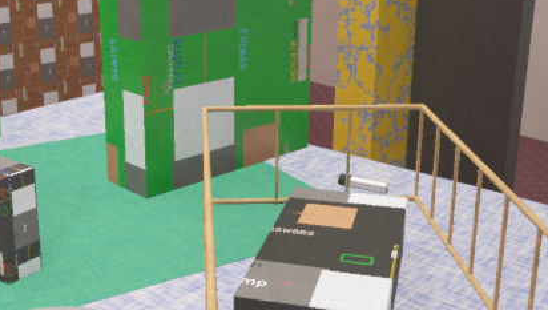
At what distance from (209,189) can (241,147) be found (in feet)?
0.892

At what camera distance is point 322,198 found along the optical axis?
0.576 meters

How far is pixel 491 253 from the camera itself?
1.918ft

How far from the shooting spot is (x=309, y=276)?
465mm

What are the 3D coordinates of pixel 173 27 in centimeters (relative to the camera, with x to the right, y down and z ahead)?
(-8.2, -10.4, 64.2)

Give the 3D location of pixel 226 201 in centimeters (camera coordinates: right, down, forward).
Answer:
(-3.9, 3.8, 65.6)

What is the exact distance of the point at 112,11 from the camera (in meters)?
0.641

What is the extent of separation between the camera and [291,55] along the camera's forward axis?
752mm

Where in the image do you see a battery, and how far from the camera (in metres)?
[365,184], 0.691 metres

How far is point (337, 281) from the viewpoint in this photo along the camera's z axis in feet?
1.507

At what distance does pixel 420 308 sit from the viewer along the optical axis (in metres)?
0.509

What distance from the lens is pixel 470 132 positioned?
2.263m
